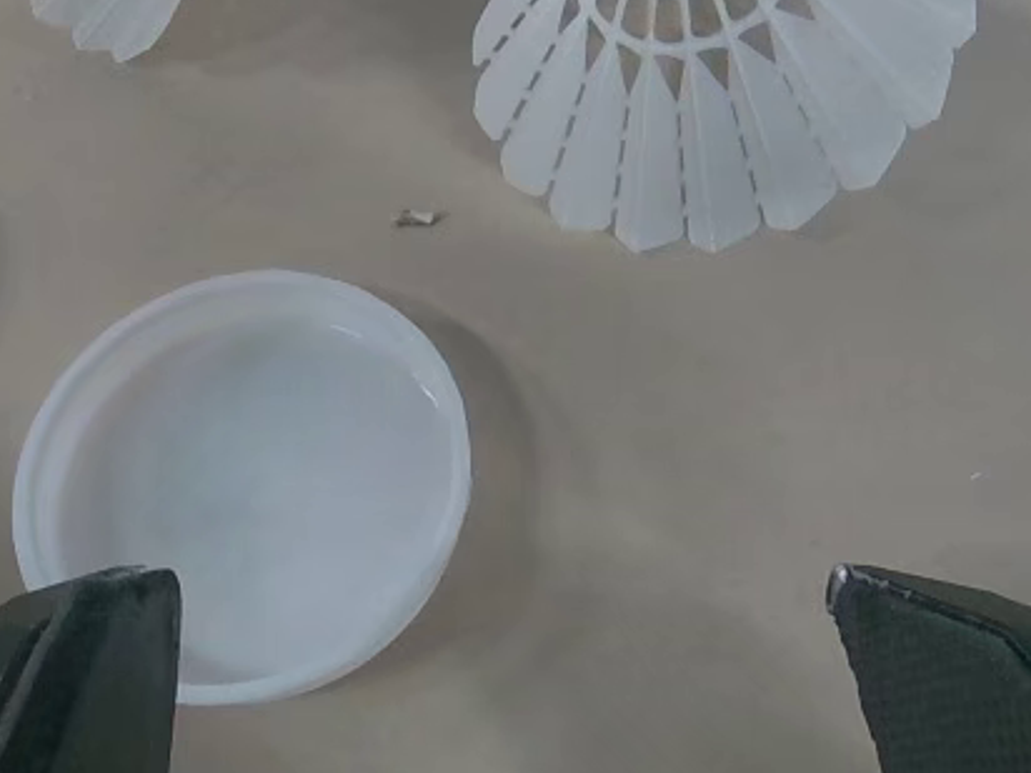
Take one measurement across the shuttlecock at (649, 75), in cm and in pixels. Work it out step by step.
Physical span ~ 7.2 cm
Edges: (481, 75), (949, 75)
Span in pixels = 949 - 481 = 468 px
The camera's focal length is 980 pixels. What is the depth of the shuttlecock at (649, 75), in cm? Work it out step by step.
Distance = focal length * physical span / span in pixels = 980 * 7.2 / 468 = 15.1 cm
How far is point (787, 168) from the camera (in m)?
0.142
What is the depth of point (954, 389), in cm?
13.3
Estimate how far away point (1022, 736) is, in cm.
7.1
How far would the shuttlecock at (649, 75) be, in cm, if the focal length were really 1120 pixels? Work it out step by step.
Distance = focal length * physical span / span in pixels = 1120 * 7.2 / 468 = 17.2 cm
